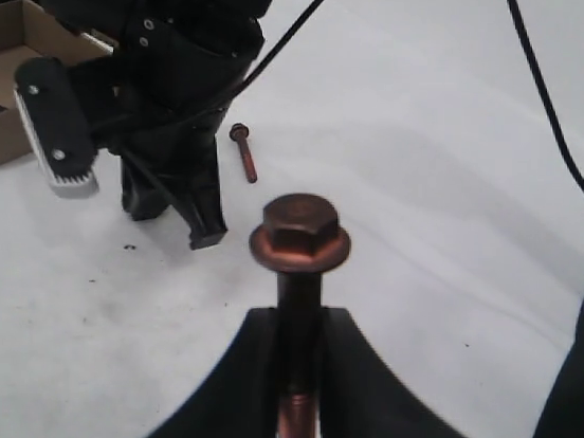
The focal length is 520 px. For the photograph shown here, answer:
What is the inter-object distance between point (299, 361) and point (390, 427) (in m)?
0.039

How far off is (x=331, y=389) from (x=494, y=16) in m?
0.704

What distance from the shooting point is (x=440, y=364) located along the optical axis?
1.241ft

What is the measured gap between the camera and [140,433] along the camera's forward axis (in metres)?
0.295

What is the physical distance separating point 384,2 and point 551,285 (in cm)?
49.0

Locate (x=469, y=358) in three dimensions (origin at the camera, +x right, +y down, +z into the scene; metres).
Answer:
(0.130, 0.102, 0.389)

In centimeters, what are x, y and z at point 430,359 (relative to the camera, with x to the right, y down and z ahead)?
(9.9, 10.1, 38.0)

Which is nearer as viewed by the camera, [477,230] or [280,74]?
[477,230]

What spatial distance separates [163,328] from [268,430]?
27.2 cm

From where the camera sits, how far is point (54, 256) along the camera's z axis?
1.192ft

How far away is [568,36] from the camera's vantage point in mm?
638

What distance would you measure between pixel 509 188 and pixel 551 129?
19.0cm

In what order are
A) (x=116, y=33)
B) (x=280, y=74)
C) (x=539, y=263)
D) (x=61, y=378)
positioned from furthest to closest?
(x=280, y=74) > (x=539, y=263) > (x=61, y=378) > (x=116, y=33)

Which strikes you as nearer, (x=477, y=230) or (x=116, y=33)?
(x=116, y=33)

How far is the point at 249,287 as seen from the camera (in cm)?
38.5

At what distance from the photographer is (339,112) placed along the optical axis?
59.4 centimetres

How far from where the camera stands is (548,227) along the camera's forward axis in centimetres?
53.2

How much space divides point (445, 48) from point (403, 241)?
0.398 m

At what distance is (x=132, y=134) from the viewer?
0.950 feet

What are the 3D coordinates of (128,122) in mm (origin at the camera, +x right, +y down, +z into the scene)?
(-88, -52, 279)

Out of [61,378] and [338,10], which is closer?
[61,378]

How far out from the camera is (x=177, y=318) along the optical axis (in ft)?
1.154

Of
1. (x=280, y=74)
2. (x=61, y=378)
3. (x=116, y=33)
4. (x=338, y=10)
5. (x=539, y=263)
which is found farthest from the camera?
(x=338, y=10)
